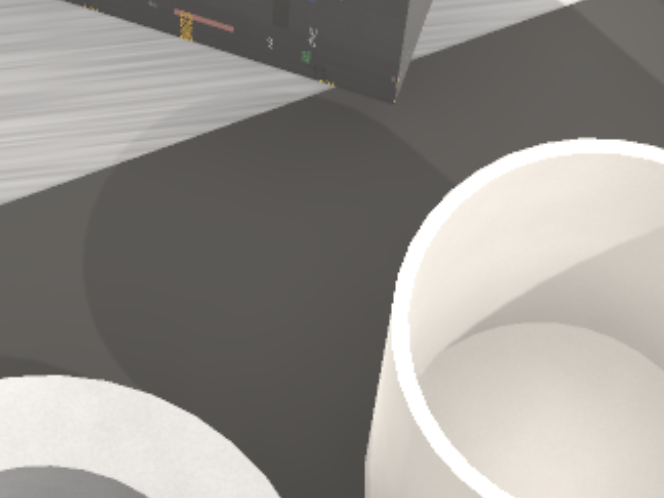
* **d(pixel <208, 216>, the mug near <605, 394>):** 9.8 cm.
* **viewer distance to the mug near <605, 394>:** 49.3 cm.
* **farthest of pixel <378, 439> and pixel <443, 160>:** Pixel <443, 160>.
* **depth to pixel <558, 173>:** 43.0 cm.
